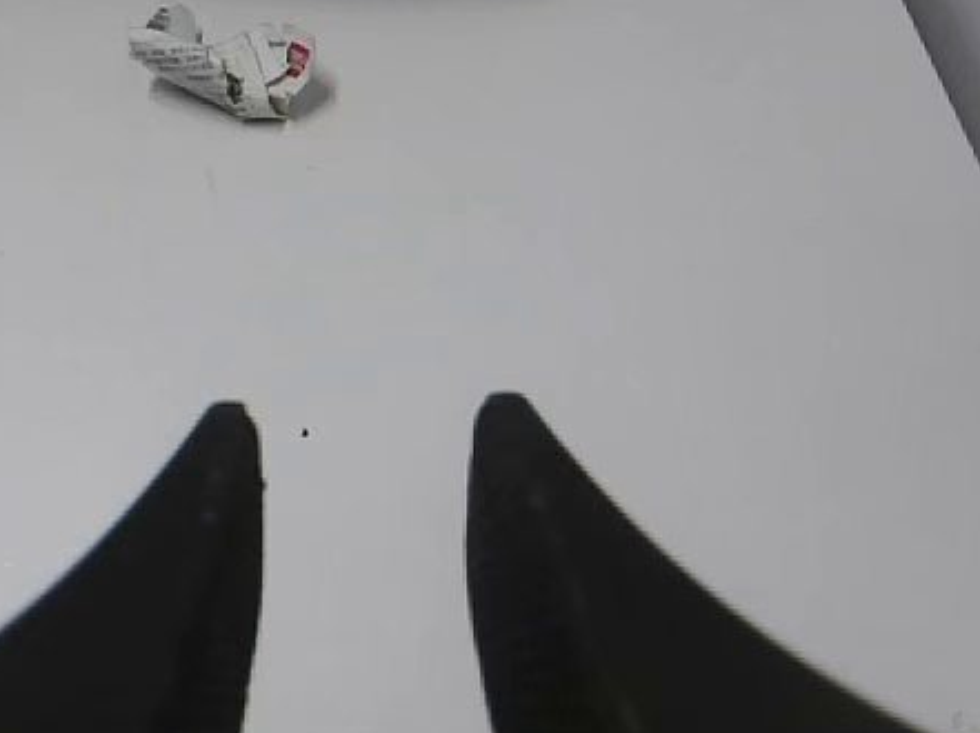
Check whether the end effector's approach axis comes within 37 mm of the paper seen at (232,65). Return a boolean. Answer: false
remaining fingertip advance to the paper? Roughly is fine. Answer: 335 mm
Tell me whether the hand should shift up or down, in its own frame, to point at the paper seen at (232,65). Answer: down
